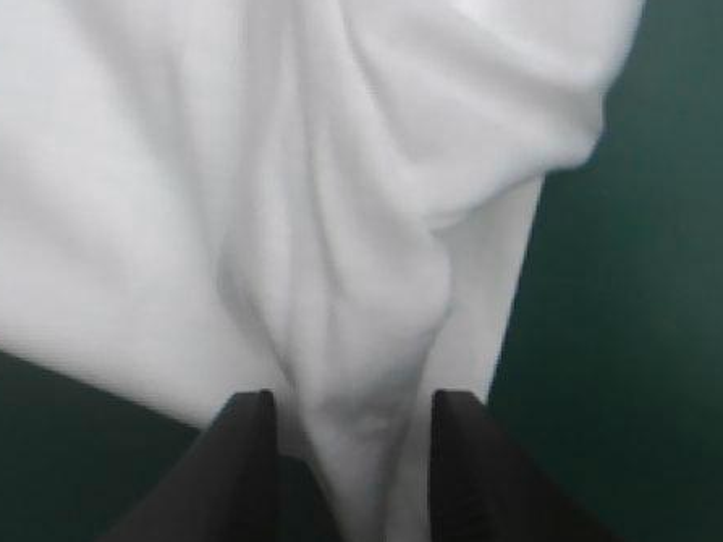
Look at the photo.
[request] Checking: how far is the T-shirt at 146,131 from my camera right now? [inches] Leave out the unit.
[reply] 5.8
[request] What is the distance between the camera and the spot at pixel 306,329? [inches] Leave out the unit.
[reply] 4.2
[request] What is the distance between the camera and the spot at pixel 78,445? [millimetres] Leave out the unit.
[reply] 157
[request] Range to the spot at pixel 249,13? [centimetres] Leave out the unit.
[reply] 13.6
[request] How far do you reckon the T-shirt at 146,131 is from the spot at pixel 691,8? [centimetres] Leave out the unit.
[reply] 9.5
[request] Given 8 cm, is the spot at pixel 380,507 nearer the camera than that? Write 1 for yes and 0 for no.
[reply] 0
